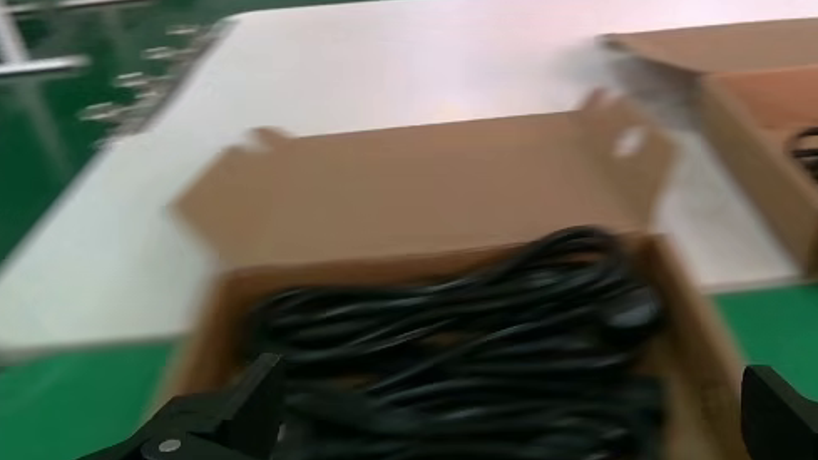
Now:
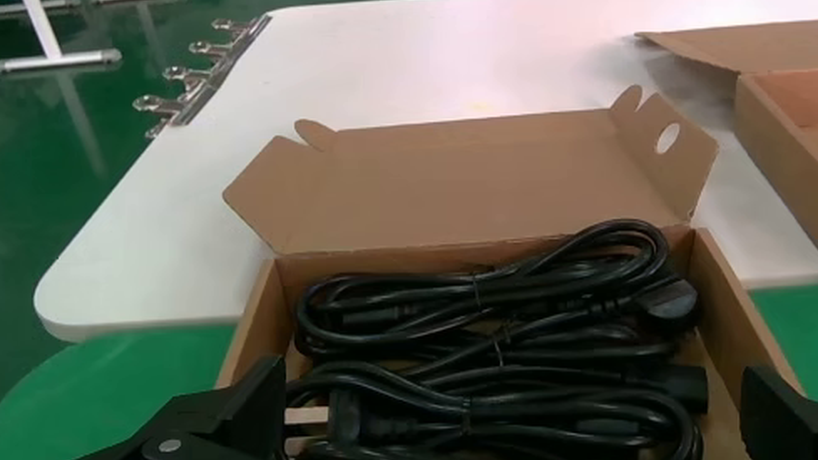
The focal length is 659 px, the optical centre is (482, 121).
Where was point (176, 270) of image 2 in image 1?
[126, 285]
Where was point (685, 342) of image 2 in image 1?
[646, 351]
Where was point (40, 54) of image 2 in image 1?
[2, 61]
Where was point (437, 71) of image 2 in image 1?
[402, 74]
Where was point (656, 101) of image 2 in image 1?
[620, 103]
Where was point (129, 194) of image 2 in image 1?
[79, 207]
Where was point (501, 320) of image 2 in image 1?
[459, 332]
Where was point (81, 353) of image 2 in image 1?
[14, 379]
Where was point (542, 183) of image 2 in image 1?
[505, 188]
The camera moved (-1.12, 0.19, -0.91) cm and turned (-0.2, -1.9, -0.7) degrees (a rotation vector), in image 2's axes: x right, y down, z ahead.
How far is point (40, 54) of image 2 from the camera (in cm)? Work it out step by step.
In image 1: (2, 61)
Lens distortion: small
Corrected for the turn = (2, 61) rotated by (0.2, 1.9, 0.7) degrees = (35, 54)
Parallax in x = 35 - 40 = -5 px, too small to triangulate
Depth by eye ≈ 277.1 cm
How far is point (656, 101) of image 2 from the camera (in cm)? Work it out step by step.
In image 1: (620, 103)
Lens distortion: small
Corrected for the turn = (620, 103) rotated by (0.2, 1.9, 0.7) degrees = (643, 102)
Parallax in x = 643 - 656 = -13 px
Pixels from centre = 643 - 482 = 161 px
Depth = (focal length * move right - pixels from centre * move ahead) / parallax = (659 * (-1.12) - 161 * (-0.91)) / (-13) = (-738.08 - (-146.51)) / (-13) = -591.57 / (-13) = 45.5 cm
